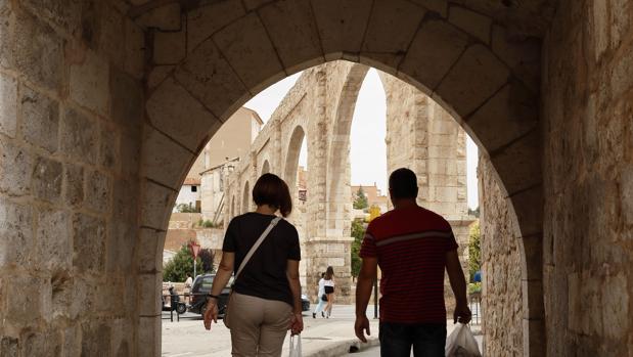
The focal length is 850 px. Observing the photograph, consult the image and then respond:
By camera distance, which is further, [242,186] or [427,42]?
[242,186]

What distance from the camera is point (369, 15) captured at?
537 cm

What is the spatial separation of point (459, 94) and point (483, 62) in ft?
0.79

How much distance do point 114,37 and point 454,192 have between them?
11.5 meters

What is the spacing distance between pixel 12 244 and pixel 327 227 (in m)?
19.4

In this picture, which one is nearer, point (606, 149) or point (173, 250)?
point (606, 149)

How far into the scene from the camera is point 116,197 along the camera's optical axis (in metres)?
4.78

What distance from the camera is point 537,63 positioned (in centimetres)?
516

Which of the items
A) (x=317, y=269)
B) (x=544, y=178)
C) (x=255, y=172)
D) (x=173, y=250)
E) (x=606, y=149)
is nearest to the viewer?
(x=606, y=149)

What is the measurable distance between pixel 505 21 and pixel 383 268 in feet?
6.77

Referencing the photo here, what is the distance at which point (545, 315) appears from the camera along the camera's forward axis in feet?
16.0

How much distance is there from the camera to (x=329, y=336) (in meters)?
10.8

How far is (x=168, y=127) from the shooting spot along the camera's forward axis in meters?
5.29

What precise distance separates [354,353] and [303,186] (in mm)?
62915

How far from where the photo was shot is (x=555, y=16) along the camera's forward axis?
4.61 metres

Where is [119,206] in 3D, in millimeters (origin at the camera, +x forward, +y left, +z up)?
(4828, 1124, -157)

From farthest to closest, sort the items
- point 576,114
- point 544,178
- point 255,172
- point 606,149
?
point 255,172 → point 544,178 → point 576,114 → point 606,149

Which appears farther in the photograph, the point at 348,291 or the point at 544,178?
the point at 348,291

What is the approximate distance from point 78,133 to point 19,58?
2.49ft

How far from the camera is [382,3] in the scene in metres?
5.34

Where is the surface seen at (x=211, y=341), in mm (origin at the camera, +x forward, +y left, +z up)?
(11109, 1380, -2130)

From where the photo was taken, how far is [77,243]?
4.20 metres

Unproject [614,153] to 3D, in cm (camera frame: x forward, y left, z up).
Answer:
(304, -107, 9)
